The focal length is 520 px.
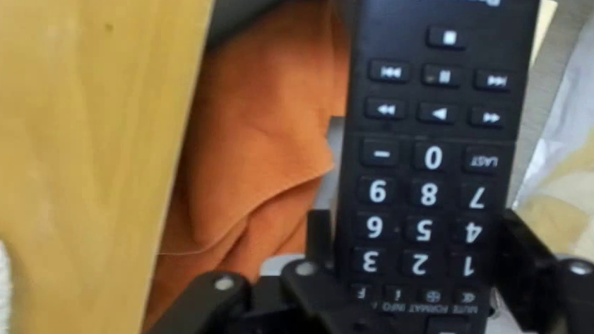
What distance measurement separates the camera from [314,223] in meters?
0.150

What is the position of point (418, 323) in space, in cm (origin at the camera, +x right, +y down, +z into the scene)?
(3.7, 4.7, 15.4)

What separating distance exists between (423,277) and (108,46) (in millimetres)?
175

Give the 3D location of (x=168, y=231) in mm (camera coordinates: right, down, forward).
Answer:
(-117, 60, 476)

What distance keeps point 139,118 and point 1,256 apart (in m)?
0.088

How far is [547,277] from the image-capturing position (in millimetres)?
122

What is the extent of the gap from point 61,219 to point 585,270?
23.3cm

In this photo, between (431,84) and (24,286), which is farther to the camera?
(24,286)

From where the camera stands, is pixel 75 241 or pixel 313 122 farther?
pixel 313 122

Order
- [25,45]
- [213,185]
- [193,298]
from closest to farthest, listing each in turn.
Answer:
[193,298]
[25,45]
[213,185]

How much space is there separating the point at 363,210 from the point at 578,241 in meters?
0.741

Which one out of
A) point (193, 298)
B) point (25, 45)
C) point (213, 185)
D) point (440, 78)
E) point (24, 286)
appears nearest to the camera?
point (193, 298)

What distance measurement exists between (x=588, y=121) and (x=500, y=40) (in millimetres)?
732

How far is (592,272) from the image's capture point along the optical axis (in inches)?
4.69

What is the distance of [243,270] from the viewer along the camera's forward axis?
517 mm

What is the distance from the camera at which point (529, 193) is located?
2.742 feet

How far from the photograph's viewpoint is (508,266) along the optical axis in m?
0.144

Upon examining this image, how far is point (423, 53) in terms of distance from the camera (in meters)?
0.140

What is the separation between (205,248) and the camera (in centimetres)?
47.0

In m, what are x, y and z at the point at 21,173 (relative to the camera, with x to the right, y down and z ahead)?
(-0.128, 0.003, 0.246)

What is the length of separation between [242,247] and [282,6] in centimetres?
23.4

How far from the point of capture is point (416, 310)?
15.4 cm

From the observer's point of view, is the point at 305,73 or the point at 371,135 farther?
the point at 305,73
